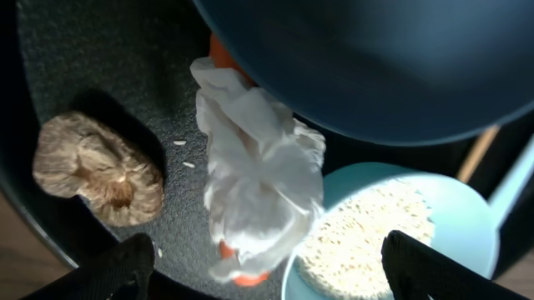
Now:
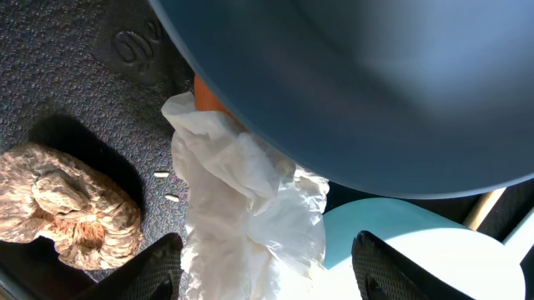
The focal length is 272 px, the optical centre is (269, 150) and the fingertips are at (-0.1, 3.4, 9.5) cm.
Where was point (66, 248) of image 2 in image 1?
[99, 207]
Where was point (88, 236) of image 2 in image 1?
[117, 196]
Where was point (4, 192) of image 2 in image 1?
[56, 149]
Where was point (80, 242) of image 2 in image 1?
[111, 201]
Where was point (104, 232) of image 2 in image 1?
[133, 190]
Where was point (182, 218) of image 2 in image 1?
[197, 184]
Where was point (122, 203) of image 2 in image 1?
[148, 164]
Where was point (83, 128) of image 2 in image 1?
[114, 102]
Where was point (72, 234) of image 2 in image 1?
[104, 194]
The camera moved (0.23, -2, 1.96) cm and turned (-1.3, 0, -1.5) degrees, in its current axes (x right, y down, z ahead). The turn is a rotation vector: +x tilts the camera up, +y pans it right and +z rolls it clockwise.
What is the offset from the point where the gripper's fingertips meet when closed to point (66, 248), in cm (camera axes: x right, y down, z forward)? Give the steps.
Match in image 1: (99, 207)
Lens distortion: small
Corrected for the turn = (99, 207) rotated by (1.3, 0, 1.5) degrees = (98, 196)
Disparity in y = 196 - 248 = -52 px
Pixels from centre = 196 - 150 = 46 px
Depth = (focal length * move down - pixels from centre * move ahead) / disparity = (272 * (-2) - 46 * 1.96) / (-52) = (-544 - 90.16) / (-52) = -634.16 / (-52) = 12.2 cm
Right of the camera = (x - centre x) * depth / focal length = (66 - 269) * 12.2 / 272 = -9.1 cm
Down from the camera = (y - centre y) * depth / focal length = (248 - 150) * 12.2 / 272 = 4.4 cm
From the fingertips = (right, down, depth) - fingertips = (-9.1, 4.4, 12.2) - (-0.1, 3.4, 9.5) = (-9.0, 1.0, 2.7) cm
Would the fingertips close on that exact spot? no
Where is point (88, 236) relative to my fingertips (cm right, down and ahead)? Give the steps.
Match in image 1: (117, 196)
Lens distortion: small
Corrected for the turn = (117, 196) rotated by (1.3, 0, 1.5) degrees = (116, 186)
Disparity in y = 186 - 236 = -50 px
Pixels from centre = 186 - 150 = 36 px
Depth = (focal length * move down - pixels from centre * move ahead) / disparity = (272 * (-2) - 36 * 1.96) / (-50) = (-544 - 70.56) / (-50) = -614.56 / (-50) = 12.3 cm
Right of the camera = (x - centre x) * depth / focal length = (88 - 269) * 12.3 / 272 = -8.2 cm
Down from the camera = (y - centre y) * depth / focal length = (236 - 150) * 12.3 / 272 = 3.9 cm
From the fingertips = (right, down, depth) - fingertips = (-8.2, 3.9, 12.3) - (-0.1, 3.4, 9.5) = (-8.1, 0.5, 2.8) cm
Would the fingertips close on that exact spot? no
